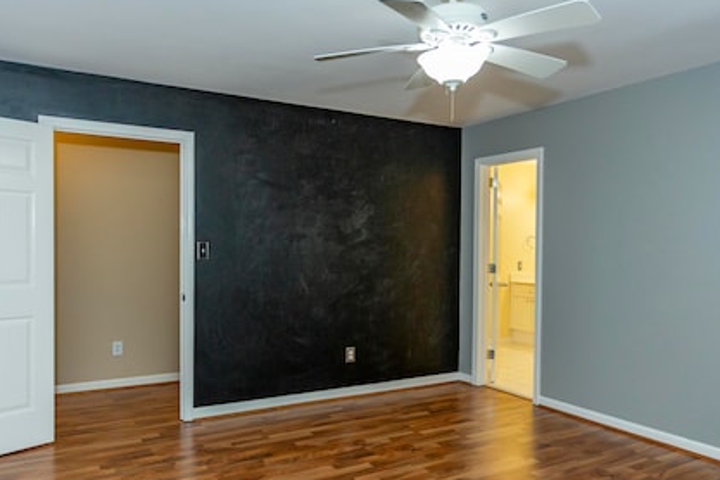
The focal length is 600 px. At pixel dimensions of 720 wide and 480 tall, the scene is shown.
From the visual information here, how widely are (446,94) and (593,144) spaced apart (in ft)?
3.74

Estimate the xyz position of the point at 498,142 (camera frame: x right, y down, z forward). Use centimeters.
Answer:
(121, -85, 529)

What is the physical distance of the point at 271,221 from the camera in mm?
4699

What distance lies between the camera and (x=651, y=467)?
11.4 ft

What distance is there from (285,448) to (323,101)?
257 cm

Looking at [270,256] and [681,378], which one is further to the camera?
[270,256]

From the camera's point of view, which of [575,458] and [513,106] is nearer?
[575,458]

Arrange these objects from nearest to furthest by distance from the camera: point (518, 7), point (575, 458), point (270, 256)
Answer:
point (518, 7), point (575, 458), point (270, 256)

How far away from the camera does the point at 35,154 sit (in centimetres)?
372

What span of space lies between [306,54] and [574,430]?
3.09m

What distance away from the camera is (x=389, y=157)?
17.3 feet

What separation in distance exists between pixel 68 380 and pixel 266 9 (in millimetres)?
3787

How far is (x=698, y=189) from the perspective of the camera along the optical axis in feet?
12.4

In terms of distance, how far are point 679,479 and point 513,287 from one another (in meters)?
4.50

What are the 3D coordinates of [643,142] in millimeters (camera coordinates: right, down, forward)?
(1919, -657, 4110)

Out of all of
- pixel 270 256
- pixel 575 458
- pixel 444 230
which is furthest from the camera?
pixel 444 230

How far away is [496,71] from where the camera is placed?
3829 millimetres

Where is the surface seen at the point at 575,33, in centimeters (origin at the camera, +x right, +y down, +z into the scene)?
(112, -107, 318)

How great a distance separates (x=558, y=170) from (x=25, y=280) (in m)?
3.84

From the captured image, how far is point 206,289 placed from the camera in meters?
4.43

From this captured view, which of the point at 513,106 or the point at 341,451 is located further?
the point at 513,106

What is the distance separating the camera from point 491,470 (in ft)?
11.1

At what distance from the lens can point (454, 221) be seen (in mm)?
5635
